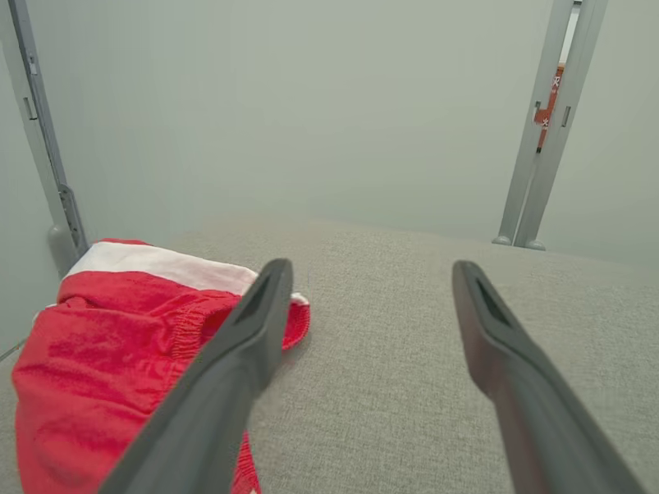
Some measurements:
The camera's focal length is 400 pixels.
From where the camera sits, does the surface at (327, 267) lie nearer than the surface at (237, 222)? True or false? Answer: True
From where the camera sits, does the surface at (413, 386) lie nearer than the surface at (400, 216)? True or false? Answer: True
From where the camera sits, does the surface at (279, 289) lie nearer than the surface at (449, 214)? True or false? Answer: True
